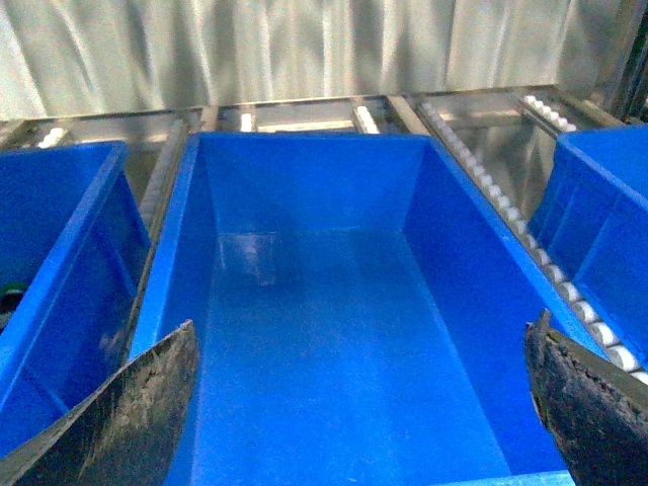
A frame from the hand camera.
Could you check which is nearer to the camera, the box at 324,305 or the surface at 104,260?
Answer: surface at 104,260
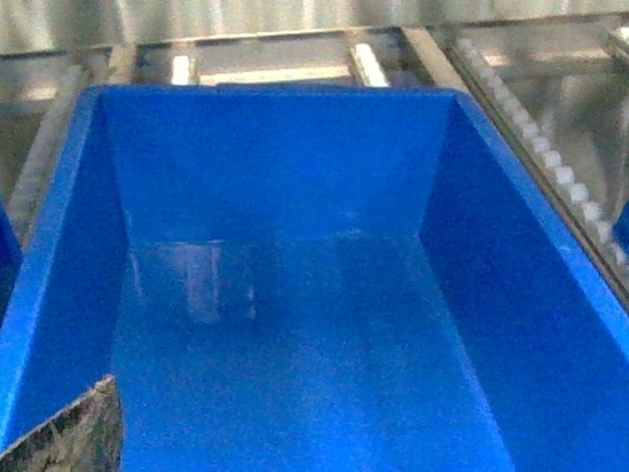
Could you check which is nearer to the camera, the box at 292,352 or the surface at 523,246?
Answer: surface at 523,246
